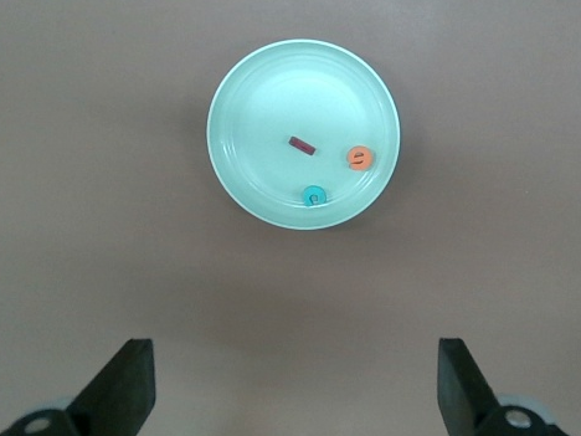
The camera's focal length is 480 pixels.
tool tip to the green plate at x=306, y=90 along axis = 34.7 centimeters.
